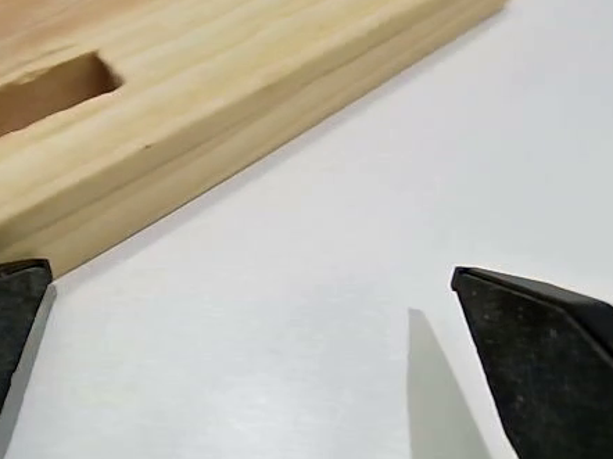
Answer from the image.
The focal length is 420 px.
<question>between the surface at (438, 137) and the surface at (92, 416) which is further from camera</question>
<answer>The surface at (438, 137)</answer>
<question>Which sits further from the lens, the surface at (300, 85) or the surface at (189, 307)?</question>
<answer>The surface at (300, 85)</answer>
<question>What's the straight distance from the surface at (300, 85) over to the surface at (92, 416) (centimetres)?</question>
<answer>10.4 cm</answer>
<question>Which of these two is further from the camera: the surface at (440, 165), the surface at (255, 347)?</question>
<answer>The surface at (440, 165)</answer>
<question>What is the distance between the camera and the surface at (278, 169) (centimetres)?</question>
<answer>13.4 cm</answer>
